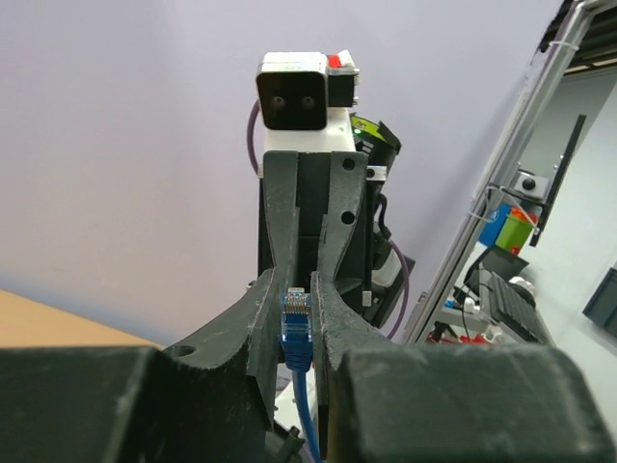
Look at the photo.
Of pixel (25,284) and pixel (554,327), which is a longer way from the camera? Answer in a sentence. It would be pixel (554,327).
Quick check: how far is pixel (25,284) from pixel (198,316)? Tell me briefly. Approximately 36.5 inches.
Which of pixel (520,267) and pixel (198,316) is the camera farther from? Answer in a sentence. Pixel (520,267) is further away.
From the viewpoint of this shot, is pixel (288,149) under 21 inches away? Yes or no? yes
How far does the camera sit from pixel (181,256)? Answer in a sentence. Pixel (181,256) sits about 31.6 inches away.
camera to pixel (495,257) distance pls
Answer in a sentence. Pixel (495,257) sits about 154.6 inches away.
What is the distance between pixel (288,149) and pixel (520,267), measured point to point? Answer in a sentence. I get 152.0 inches.
